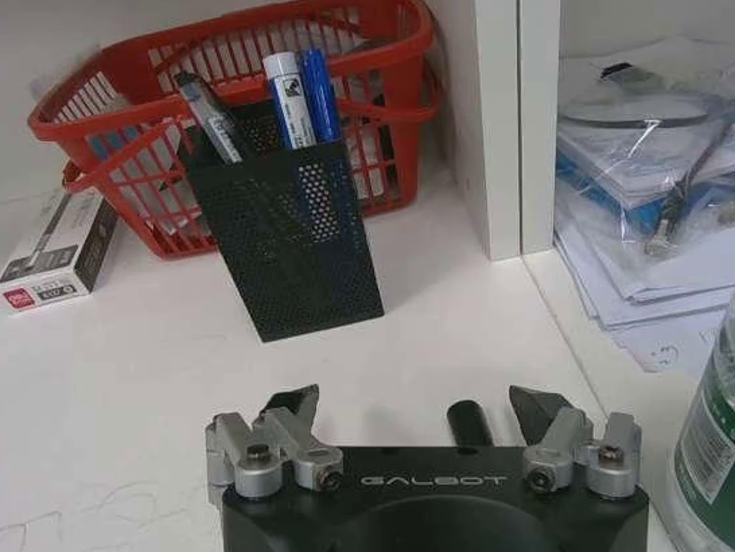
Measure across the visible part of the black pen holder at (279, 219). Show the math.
Real span ≈ 12.8 cm
Opposite edges: (253, 104), (305, 331)
Span in the image = √((305 - 253)² + (331 - 104)²) = 233 px
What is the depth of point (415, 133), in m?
0.336
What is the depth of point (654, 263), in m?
0.277
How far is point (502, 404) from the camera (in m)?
0.244
